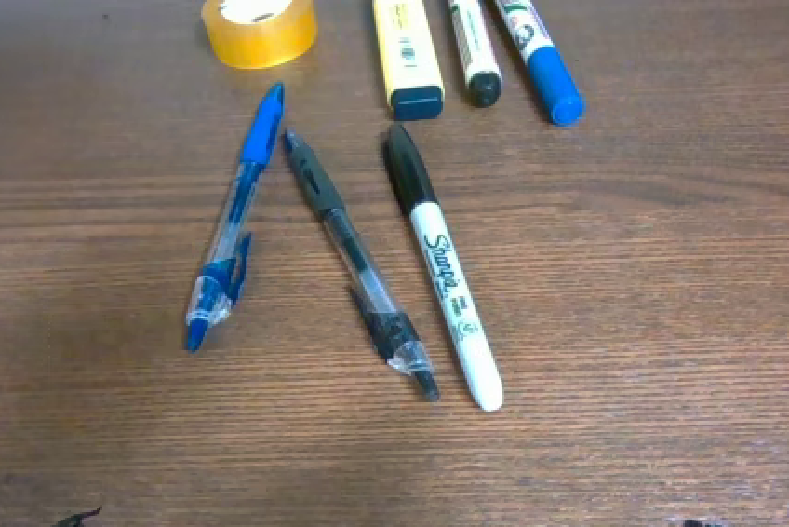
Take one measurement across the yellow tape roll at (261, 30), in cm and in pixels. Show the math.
Physical size ≈ 5.2 cm
Edges: (209, 34), (315, 34)
Apparent size = 315 − 209 = 106 px
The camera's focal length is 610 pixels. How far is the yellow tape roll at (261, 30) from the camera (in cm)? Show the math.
Depth = focal length × physical size / apparent size = 610 × 5.2 / 106 = 29.9 cm
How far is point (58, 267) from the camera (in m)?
0.241
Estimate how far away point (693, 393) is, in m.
0.201
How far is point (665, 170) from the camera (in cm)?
25.5
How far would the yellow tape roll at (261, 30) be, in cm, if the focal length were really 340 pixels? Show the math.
Depth = focal length × physical size / apparent size = 340 × 5.2 / 106 = 16.7 cm
